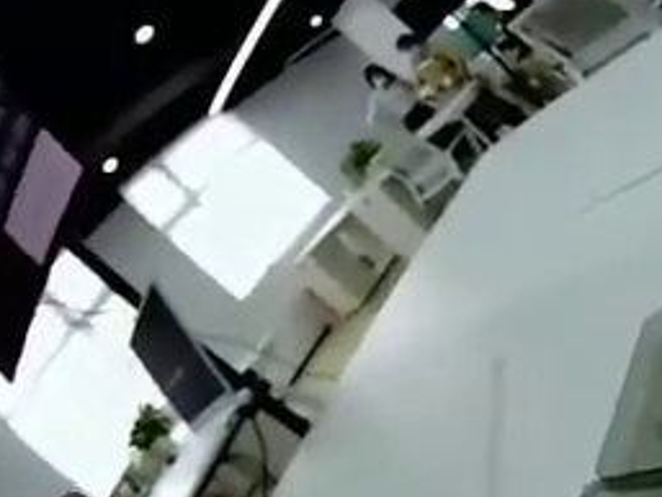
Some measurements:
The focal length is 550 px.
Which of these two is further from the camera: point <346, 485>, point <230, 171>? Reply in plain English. I think point <230, 171>.
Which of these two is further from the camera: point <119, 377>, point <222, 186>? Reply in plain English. I think point <222, 186>.
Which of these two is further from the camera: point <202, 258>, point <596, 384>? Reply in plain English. I think point <202, 258>.
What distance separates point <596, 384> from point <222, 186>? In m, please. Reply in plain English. My estimate is 5.43 m.
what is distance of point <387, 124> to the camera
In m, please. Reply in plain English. 4.79 m from the camera.
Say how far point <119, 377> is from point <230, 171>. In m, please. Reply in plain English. It's about 2.33 m.
